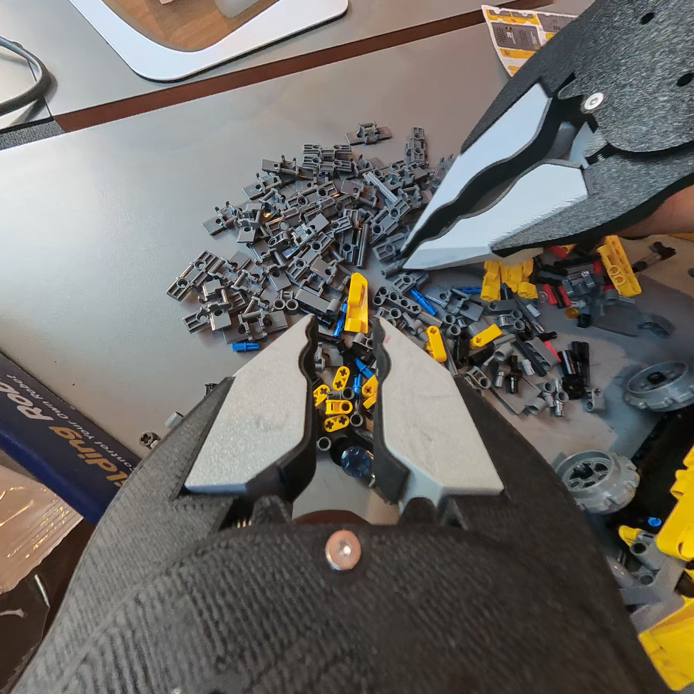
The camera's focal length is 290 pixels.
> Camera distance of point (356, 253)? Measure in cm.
20.6
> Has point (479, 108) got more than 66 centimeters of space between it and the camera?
No.
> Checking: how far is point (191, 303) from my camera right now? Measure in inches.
7.3
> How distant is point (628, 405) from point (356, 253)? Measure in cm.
20.7
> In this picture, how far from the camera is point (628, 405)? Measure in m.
0.192
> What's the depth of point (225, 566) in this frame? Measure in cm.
4.8
